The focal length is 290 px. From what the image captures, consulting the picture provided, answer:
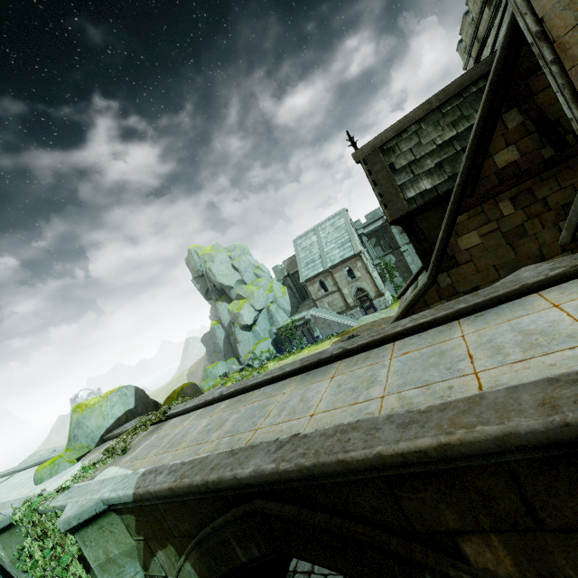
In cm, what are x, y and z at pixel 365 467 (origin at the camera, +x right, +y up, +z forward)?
(81, -189, 305)

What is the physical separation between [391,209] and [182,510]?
394 inches

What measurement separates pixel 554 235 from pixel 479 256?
6.12ft

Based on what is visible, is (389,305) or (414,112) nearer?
(414,112)

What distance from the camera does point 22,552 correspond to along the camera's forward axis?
324 inches

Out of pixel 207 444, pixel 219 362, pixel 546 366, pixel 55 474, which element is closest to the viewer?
pixel 546 366

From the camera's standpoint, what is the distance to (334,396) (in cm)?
521

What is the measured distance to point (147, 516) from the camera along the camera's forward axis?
5418 millimetres

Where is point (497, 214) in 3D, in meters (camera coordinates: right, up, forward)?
(6.17, 2.21, 8.56)

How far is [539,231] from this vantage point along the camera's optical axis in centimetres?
826

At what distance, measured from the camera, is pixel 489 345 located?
421 cm

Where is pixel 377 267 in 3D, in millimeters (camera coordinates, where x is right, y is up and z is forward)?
(11716, 2795, 38062)

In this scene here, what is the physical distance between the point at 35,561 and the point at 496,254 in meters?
15.7

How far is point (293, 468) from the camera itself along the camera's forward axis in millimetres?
3475

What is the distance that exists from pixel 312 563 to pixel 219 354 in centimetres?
6303

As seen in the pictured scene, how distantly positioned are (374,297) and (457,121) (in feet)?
87.7

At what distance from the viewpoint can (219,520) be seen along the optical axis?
4402 mm

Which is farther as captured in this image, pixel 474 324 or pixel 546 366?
pixel 474 324

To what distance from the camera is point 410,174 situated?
10148 mm

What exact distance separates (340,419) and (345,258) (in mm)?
31818

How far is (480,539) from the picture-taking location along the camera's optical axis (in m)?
2.87

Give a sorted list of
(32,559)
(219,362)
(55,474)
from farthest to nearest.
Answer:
1. (219,362)
2. (55,474)
3. (32,559)

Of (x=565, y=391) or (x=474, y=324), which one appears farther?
(x=474, y=324)
